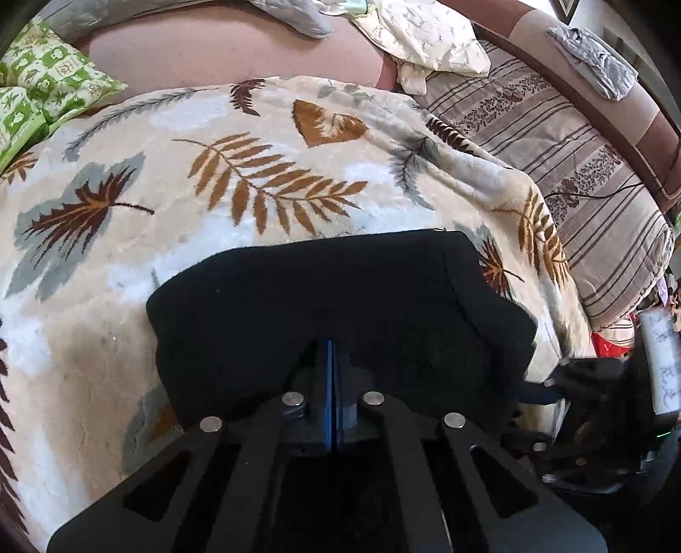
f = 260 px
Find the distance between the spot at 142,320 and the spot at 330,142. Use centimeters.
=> 26.9 cm
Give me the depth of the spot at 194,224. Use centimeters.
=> 16.5 cm
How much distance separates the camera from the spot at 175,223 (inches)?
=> 6.3 in
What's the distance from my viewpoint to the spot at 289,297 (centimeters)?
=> 13.8 cm
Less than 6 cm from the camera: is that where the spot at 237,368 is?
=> no
